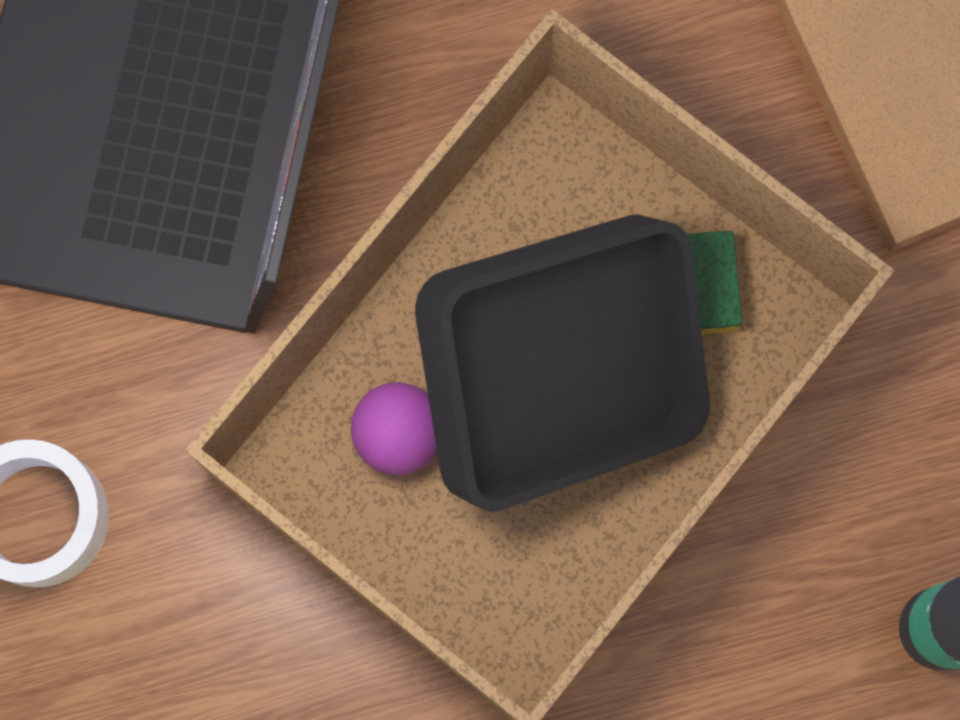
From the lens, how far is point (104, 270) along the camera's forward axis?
1.64 meters

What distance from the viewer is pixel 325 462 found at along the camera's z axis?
1.62 metres

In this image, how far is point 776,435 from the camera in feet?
5.33

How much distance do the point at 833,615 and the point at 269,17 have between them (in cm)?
60.9

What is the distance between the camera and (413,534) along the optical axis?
1.61 m

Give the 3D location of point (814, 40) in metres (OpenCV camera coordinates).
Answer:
(0.248, -0.237, 1.644)

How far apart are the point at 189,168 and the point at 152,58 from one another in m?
0.09

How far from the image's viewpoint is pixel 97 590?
5.273ft

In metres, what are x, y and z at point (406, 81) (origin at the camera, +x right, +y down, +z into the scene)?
(-0.055, -0.210, 1.672)

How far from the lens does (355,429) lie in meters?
1.57

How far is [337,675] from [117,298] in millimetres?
320

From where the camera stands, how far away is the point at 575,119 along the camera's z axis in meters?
1.66

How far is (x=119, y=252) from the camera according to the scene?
5.375ft

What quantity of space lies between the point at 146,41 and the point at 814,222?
0.52 meters

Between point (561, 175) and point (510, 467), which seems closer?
point (510, 467)

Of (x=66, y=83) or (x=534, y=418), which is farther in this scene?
(x=66, y=83)

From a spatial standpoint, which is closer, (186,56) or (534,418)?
(534,418)
